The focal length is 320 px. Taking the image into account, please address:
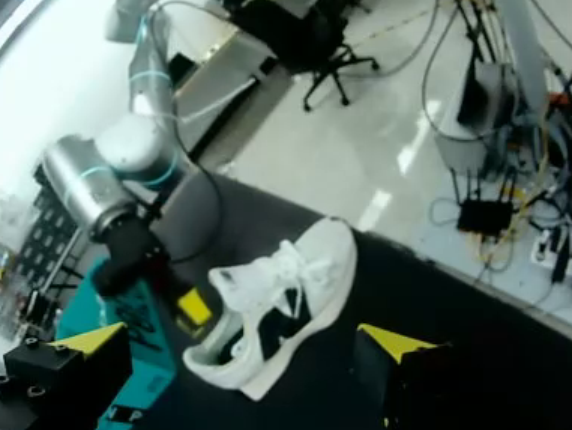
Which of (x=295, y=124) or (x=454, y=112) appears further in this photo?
(x=295, y=124)

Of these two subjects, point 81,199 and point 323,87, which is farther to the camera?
point 323,87

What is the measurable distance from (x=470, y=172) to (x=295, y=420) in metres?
1.008

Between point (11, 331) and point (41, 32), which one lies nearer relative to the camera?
point (41, 32)

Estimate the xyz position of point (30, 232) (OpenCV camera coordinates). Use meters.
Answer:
(-2.348, 0.179, 2.246)

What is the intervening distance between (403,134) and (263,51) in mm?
2463

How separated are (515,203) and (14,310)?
4.206 m

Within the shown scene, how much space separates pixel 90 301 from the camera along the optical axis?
0.769 meters

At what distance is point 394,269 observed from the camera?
1.309 ft

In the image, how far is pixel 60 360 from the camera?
60 millimetres

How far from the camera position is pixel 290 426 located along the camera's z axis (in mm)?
351

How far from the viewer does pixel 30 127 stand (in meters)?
2.222

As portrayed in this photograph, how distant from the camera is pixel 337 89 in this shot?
7.528ft

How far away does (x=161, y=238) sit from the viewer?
0.936m

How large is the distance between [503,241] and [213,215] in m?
0.916

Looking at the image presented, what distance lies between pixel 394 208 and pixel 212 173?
34.10 inches

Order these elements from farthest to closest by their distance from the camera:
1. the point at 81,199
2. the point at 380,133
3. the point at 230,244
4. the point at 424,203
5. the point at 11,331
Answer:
1. the point at 11,331
2. the point at 380,133
3. the point at 424,203
4. the point at 230,244
5. the point at 81,199

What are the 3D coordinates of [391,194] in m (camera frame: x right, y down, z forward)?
(0.507, -0.094, 1.468)

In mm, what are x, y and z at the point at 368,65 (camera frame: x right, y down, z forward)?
(661, -1128, 2188)

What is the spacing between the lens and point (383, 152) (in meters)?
1.649

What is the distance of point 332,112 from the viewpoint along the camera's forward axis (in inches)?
85.44

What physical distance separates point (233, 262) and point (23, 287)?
339.1 centimetres

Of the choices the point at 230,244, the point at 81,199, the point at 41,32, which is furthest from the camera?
the point at 41,32
